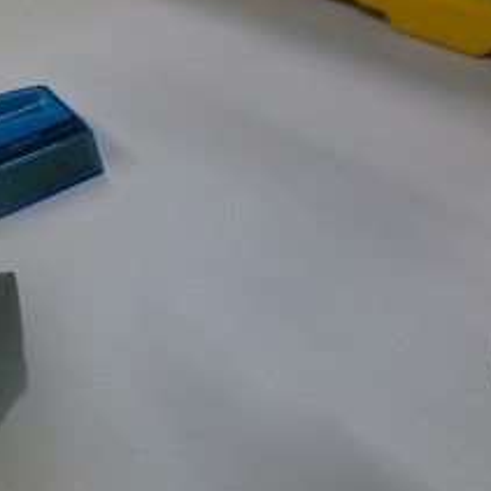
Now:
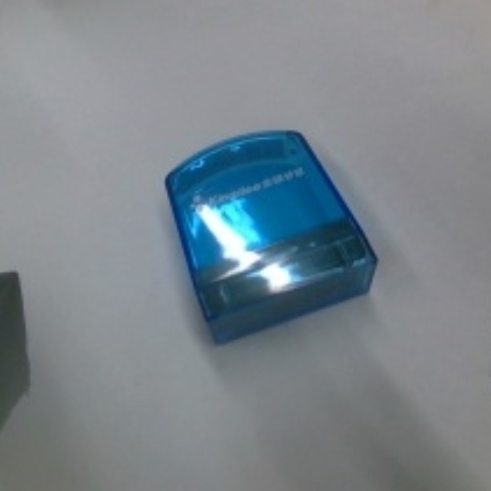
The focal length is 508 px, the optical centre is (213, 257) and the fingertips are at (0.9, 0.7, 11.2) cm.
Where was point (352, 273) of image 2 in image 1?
[79, 144]
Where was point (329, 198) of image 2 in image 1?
[62, 111]
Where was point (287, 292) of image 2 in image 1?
[32, 155]
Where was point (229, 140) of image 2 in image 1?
out of view
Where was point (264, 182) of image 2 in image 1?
[18, 110]
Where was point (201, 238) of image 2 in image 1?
out of view
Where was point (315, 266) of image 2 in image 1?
[50, 141]
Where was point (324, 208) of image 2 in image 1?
[59, 116]
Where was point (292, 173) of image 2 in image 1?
[38, 103]
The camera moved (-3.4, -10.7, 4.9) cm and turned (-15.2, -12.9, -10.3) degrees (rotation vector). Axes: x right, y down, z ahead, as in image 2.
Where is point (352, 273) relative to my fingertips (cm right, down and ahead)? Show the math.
In image 1: (79, 144)
Lens distortion: small
With the camera's turn undone = (79, 144) rotated by (15.2, 12.9, 10.3) degrees = (225, -18)
Parallax in y = -18 − 273 = -291 px
Pixels from centre = -18 − 257 = -275 px
Depth = (focal length × move down − pixels from centre × move ahead) / parallax = (508 × (-10.7) − (-275) × 4.9) / (-291) = (-5435.6 − (-1347.5)) / (-291) = -4088.1 / (-291) = 14.0 cm
Right of the camera = (x − centre x) × depth / focal length = (352 − 213) × 14.0 / 508 = 3.8 cm
Down from the camera = (y − centre y) × depth / focal length = (273 − 257) × 14.0 / 508 = 0.4 cm
Offset = (right, down, depth) − fingertips = (3.8, 0.4, 14.0) − (0.9, 0.7, 11.2) = (2.9, -0.3, 2.8) cm
If I closed now, would that point be between the fingertips? no
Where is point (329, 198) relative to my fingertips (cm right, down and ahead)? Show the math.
In image 1: (62, 111)
Lens distortion: small
With the camera's turn undone = (62, 111) rotated by (15.2, 12.9, 10.3) degrees = (213, -60)
Parallax in y = -60 − 198 = -258 px
Pixels from centre = -60 − 257 = -317 px
Depth = (focal length × move down − pixels from centre × move ahead) / parallax = (508 × (-10.7) − (-317) × 4.9) / (-258) = (-5435.6 − (-1553.3)) / (-258) = -3882.3 / (-258) = 15.0 cm
Right of the camera = (x − centre x) × depth / focal length = (329 − 213) × 15.0 / 508 = 3.4 cm
Down from the camera = (y − centre y) × depth / focal length = (198 − 257) × 15.0 / 508 = -1.7 cm
Offset = (right, down, depth) − fingertips = (3.4, -1.7, 15.0) − (0.9, 0.7, 11.2) = (2.5, -2.4, 3.8) cm
If I closed now, would that point be between the fingertips? no
